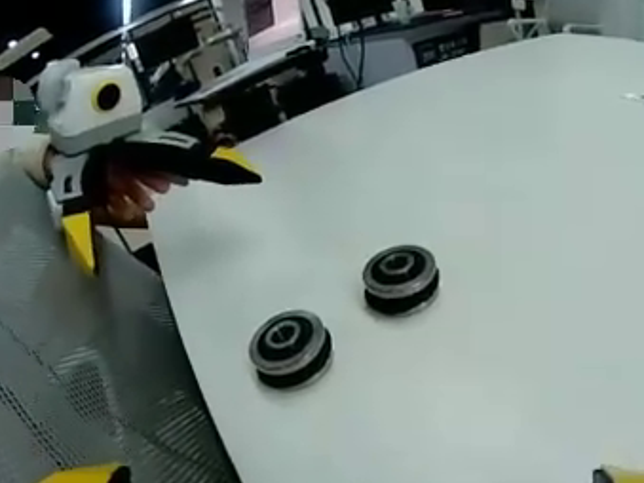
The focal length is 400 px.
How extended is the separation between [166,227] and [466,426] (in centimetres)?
41.2

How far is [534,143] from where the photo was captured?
1.120 feet

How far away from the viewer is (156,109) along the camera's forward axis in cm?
358.0

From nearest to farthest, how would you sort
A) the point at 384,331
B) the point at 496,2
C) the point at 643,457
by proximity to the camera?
the point at 643,457 → the point at 384,331 → the point at 496,2

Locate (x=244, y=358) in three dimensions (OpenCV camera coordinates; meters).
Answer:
(-0.046, 0.068, 0.227)

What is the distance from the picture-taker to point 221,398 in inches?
8.07

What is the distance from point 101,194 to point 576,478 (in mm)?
377

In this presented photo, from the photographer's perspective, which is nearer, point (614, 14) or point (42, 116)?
point (42, 116)

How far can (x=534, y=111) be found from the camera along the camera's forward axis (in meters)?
0.42

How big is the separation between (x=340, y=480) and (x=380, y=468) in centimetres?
1.7

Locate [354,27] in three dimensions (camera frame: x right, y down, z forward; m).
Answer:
(0.206, -1.553, 2.623)

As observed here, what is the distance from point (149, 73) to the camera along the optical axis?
3501 millimetres

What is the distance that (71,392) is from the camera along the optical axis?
17.4cm

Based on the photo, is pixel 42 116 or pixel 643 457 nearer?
pixel 643 457

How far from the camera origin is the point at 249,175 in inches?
12.88

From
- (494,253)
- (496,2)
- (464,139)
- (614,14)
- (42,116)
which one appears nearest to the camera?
(494,253)

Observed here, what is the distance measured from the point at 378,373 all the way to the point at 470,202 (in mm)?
162

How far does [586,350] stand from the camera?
0.498 feet

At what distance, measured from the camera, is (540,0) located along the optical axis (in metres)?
1.85

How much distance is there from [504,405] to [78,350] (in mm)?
232

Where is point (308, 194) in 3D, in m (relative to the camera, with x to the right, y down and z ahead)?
(-0.013, -0.045, 0.390)

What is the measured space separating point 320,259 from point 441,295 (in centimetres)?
10.0

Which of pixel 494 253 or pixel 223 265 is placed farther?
pixel 223 265
